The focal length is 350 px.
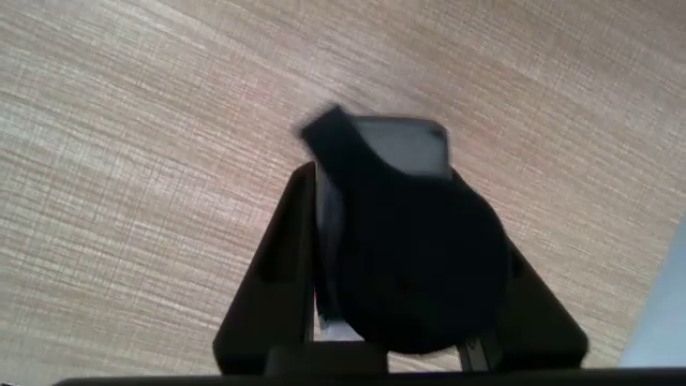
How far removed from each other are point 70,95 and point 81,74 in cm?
1.2

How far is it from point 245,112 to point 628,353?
29.7 centimetres

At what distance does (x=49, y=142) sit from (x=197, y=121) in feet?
0.24

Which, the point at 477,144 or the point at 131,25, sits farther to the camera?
the point at 477,144

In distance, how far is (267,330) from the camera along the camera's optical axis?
70 millimetres

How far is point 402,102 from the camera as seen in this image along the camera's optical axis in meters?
0.20

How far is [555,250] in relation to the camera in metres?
0.23

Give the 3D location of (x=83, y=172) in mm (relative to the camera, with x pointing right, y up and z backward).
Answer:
(-133, 10, -178)

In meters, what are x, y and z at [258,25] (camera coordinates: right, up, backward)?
(-0.045, 0.088, -0.186)

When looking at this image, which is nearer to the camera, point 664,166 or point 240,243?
point 240,243

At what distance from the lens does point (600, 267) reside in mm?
235

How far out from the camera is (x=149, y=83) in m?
0.18

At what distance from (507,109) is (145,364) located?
25.5 cm

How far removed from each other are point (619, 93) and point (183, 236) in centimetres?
28.0

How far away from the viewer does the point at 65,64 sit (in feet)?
0.56

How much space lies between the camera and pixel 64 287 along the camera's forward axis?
0.18 m

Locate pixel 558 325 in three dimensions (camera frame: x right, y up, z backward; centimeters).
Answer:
(4.4, -2.8, -7.3)

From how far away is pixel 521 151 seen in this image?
0.716ft

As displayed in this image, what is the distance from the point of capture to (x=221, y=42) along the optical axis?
0.18m

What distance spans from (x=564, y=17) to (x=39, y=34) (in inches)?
11.34
